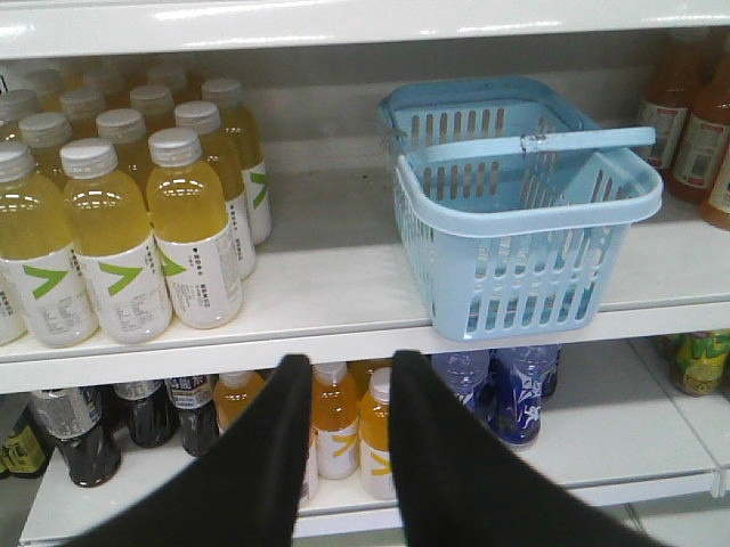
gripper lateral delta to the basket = 14 centimetres to the right
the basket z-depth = 47 centimetres
